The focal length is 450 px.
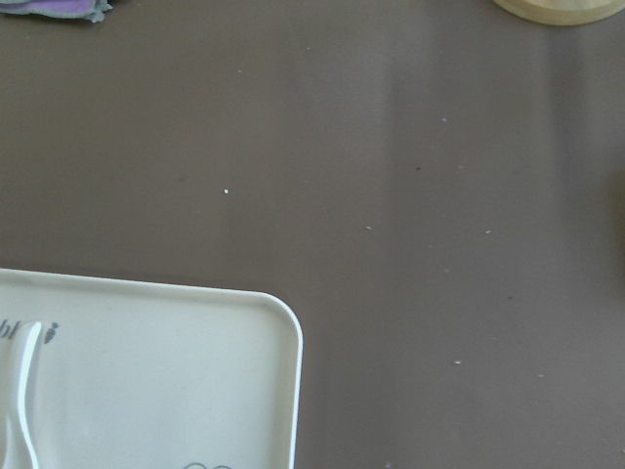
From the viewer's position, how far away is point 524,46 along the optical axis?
1.154 feet

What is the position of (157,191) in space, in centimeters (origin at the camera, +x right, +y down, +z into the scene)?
(-12.5, -3.3, 36.1)

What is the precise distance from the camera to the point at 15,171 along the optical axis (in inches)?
14.87

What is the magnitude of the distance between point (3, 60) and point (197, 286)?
0.28 m

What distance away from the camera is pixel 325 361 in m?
0.32

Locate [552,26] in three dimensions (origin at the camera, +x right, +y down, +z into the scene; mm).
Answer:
(187, -162, 353)

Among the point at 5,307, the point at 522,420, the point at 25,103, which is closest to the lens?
the point at 522,420

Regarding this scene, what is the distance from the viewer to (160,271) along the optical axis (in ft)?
1.14

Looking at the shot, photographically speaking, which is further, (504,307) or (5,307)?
(5,307)

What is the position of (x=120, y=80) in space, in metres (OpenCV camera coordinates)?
(-0.164, -0.129, 0.383)

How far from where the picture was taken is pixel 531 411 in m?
0.30

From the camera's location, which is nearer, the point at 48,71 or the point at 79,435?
the point at 79,435

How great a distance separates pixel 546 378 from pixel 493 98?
20.7 cm

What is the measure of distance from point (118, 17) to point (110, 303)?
0.25 m

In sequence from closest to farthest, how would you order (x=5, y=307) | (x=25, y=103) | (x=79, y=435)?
(x=79, y=435) → (x=5, y=307) → (x=25, y=103)

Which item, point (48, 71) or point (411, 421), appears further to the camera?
point (48, 71)

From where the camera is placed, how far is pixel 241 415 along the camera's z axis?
0.32 m

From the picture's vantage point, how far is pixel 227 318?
1.097ft

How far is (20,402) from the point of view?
0.34 metres

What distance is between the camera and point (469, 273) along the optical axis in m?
0.33

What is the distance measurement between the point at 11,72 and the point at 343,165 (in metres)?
0.31

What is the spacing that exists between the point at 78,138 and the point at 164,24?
122 mm

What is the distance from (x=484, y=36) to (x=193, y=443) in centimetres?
37.8
